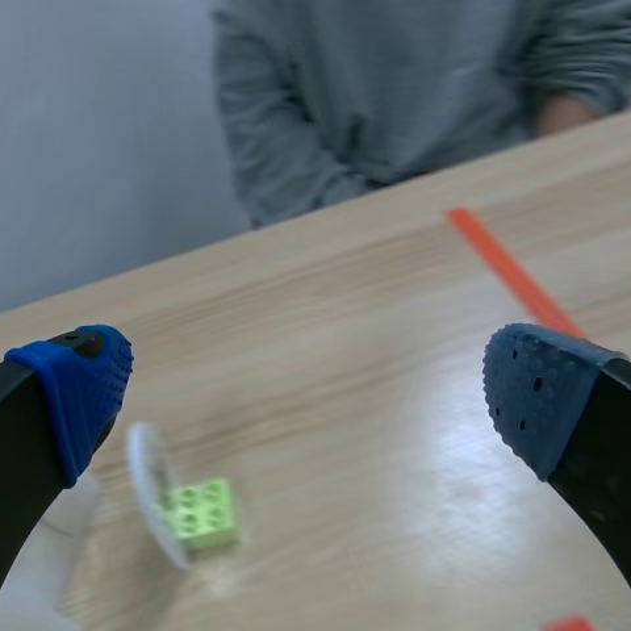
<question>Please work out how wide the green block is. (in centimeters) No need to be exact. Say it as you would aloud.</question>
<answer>Four centimetres</answer>
